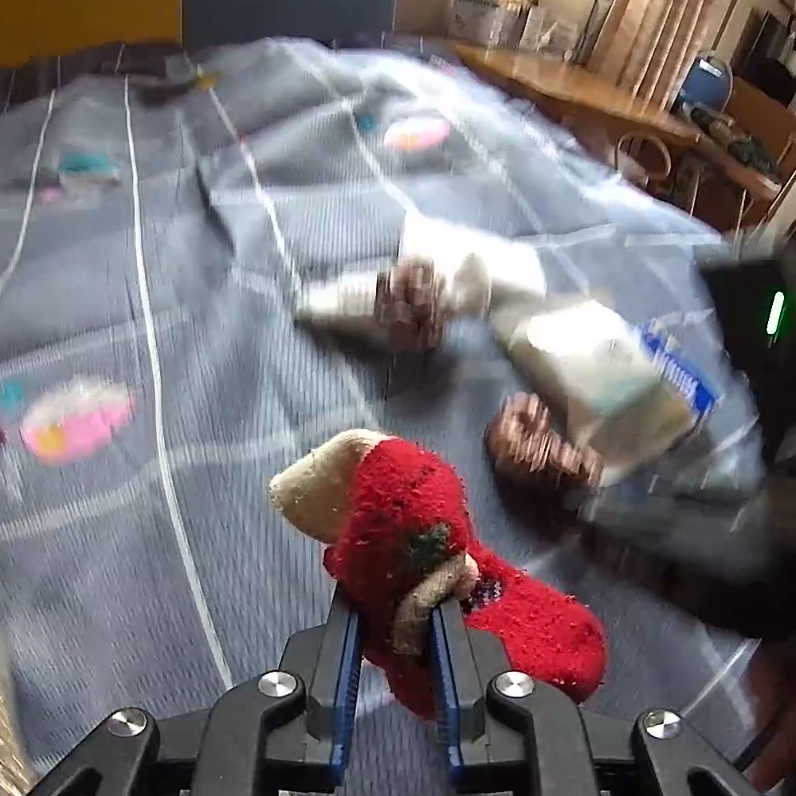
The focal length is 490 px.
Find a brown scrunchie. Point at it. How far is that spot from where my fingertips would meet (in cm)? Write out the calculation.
Where the fingertips would meet: at (393, 586), depth ≈ 13.1 cm
Brown scrunchie: at (526, 451), depth ≈ 22.0 cm
Forward = object depth − fingertip depth = 22.0 − 13.1 = 8.9 cm
Right of the fingertips ≈ 6.1 cm
Down from the fingertips ≈ -3.8 cm
Distance = √(forward² + right² + down²) = √(8.9² + 6.1² + (-3.8)²) = 11.4 cm
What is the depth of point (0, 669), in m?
0.14
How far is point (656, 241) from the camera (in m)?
0.42
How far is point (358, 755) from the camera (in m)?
0.16
